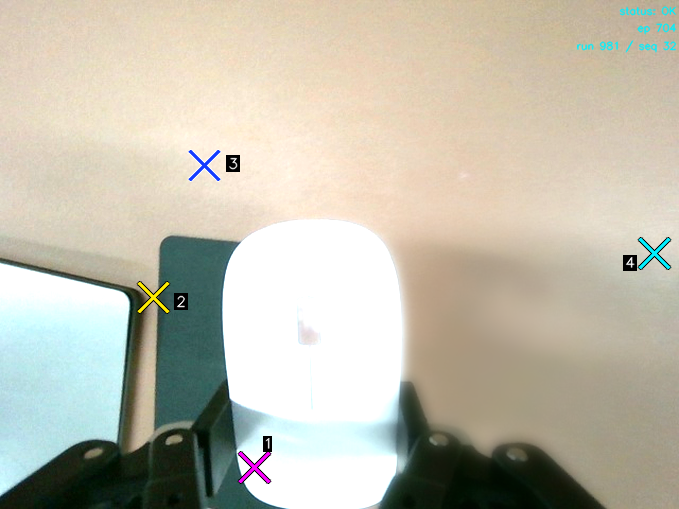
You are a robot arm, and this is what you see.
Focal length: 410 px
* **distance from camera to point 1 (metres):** 0.142
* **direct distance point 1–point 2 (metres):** 0.195
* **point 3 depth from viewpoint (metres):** 0.282
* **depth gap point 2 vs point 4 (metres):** 0.052
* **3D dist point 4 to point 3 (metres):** 0.293
